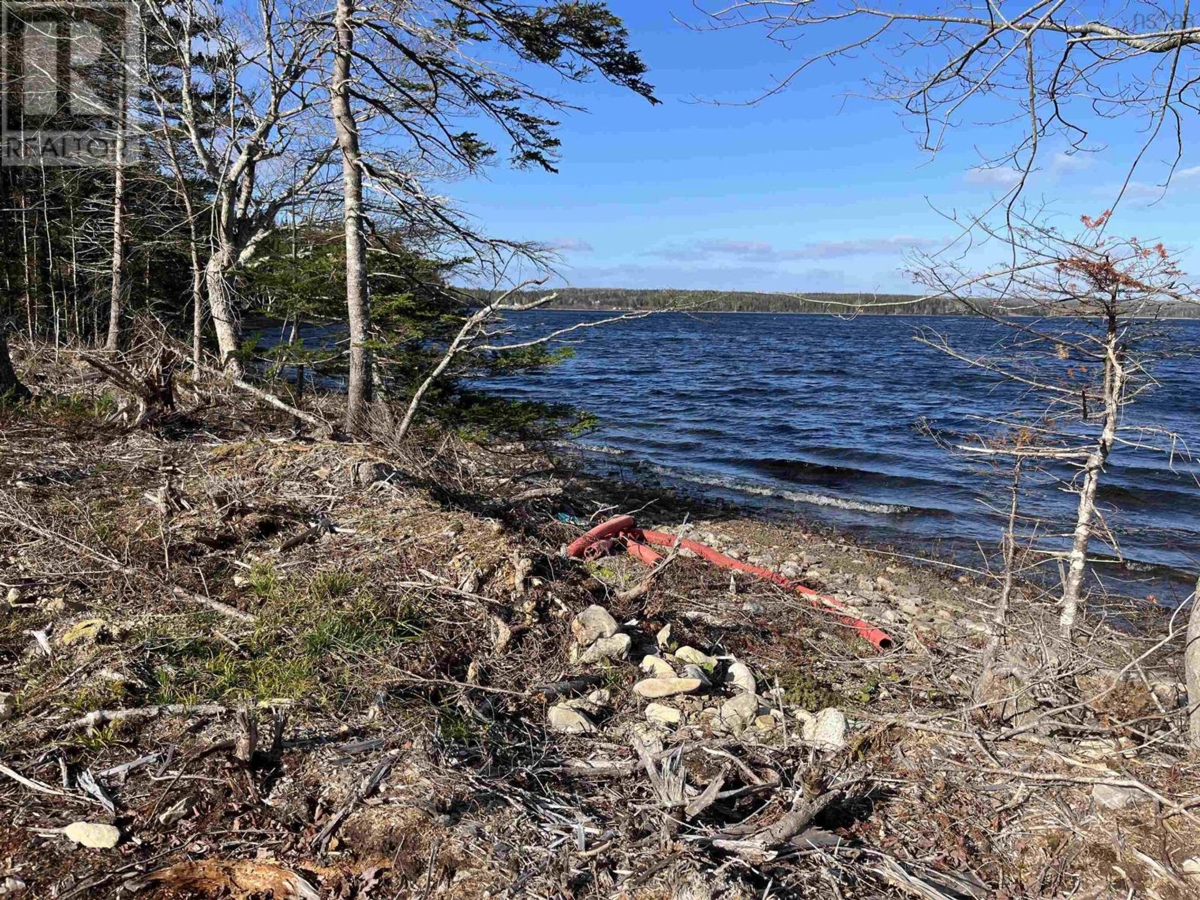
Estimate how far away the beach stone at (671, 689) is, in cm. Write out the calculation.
Edge pixels: (633, 688), (700, 687)
Actual size ≈ 36.3 cm
Size in pixels = sqrt((700 - 633)^2 + (688 - 687)^2) = 67 px
Focal length ≈ 740 px
Depth = focal length * actual size / size in pixels = 740 * 36.3 / 67 = 400.9 cm
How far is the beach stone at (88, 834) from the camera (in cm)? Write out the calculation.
Edge pixels: (63, 831), (119, 837)
Actual size ≈ 20.7 cm
Size in pixels = sqrt((119 - 63)^2 + (837 - 831)^2) = 56 px
Depth = focal length * actual size / size in pixels = 740 * 20.7 / 56 = 273.5 cm
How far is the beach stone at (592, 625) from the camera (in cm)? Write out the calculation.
Edge pixels: (576, 641), (612, 616)
Actual size ≈ 26.4 cm
Size in pixels = sqrt((612 - 576)^2 + (641 - 616)^2) = 44 px
Depth = focal length * actual size / size in pixels = 740 * 26.4 / 44 = 444.0 cm
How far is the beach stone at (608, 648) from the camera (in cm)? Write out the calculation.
Edge pixels: (580, 655), (631, 647)
Actual size ≈ 30.0 cm
Size in pixels = sqrt((631 - 580)^2 + (655 - 647)^2) = 52 px
Depth = focal length * actual size / size in pixels = 740 * 30.0 / 52 = 426.9 cm
